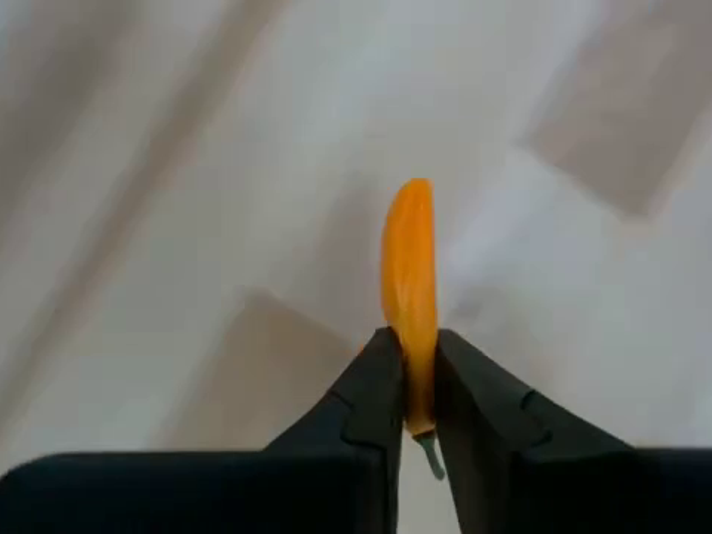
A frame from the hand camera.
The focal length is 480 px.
Query: Please determine how far apart pixel (x=37, y=24) and pixel (x=381, y=509) are.
Options: 0.14 m | 0.08 m
Result: 0.14 m
Query: Please determine how far apart pixel (x=153, y=264) and pixel (x=135, y=106) are.
Options: 0.04 m | 0.09 m | 0.19 m
Result: 0.04 m
Query: Please determine how far apart pixel (x=472, y=310) and pixel (x=141, y=309) are.
Options: 0.09 m | 0.05 m
Result: 0.09 m
Query: Could you estimate how far pixel (x=153, y=264) is from the camera?
Options: 0.13 m | 0.27 m
Result: 0.13 m
Query: the depth at pixel (x=657, y=152)?
Options: 0.26 m | 0.14 m
Result: 0.14 m
